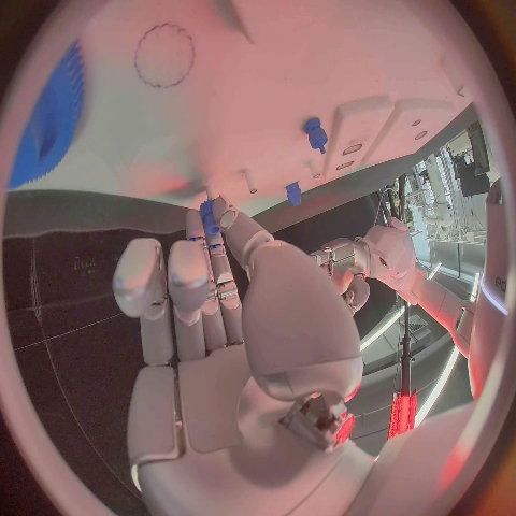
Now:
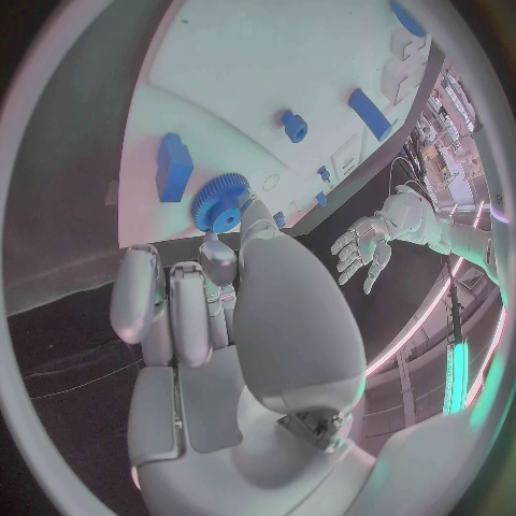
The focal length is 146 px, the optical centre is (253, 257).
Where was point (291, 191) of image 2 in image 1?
[242, 142]
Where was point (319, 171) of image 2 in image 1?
[308, 126]
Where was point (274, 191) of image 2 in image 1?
[192, 111]
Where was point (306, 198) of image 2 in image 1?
[271, 179]
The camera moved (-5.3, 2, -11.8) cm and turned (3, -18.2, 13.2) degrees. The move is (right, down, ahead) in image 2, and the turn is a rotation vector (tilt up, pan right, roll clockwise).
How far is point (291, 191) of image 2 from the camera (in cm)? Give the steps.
Same point in image 1: (242, 142)
Lens distortion: too large to triangulate
Depth by eye ≈ 21.6 cm
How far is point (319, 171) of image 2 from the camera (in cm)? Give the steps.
Same point in image 1: (308, 126)
Lens distortion: too large to triangulate
Depth by eye ≈ 19.6 cm
